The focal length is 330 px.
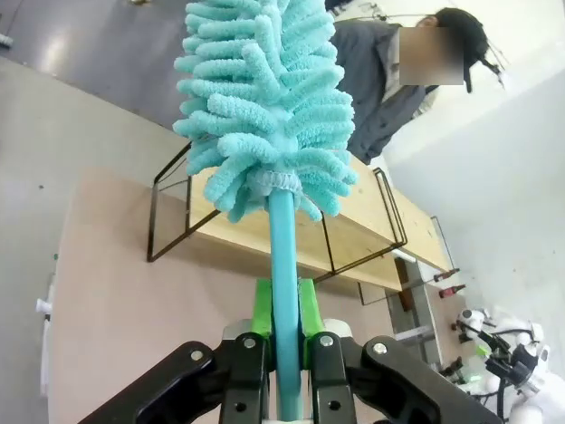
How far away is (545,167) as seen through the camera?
2543 millimetres

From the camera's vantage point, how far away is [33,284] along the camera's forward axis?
103.5cm

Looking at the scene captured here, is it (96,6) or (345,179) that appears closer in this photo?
(345,179)

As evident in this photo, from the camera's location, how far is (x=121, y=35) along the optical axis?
6.430ft

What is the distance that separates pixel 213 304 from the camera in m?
0.69

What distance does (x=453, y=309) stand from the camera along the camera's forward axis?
2300 millimetres

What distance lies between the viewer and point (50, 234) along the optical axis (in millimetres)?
1177

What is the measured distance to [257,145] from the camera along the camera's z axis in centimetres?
11.5

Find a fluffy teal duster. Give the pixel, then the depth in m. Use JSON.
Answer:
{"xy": [262, 101], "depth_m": 0.120}

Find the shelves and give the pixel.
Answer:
(352, 237)

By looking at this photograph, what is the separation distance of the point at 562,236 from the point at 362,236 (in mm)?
3264

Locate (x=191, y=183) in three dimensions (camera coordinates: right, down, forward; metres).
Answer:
(-0.164, -0.052, 0.578)

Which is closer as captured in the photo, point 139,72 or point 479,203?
point 139,72

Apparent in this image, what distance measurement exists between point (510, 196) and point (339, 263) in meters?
3.22

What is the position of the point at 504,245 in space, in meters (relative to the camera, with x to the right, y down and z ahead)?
(2.534, 0.370, 3.141)

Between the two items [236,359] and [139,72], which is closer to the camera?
[236,359]

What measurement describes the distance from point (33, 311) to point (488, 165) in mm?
3362

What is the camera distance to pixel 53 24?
4.946 feet

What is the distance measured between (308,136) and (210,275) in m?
0.64
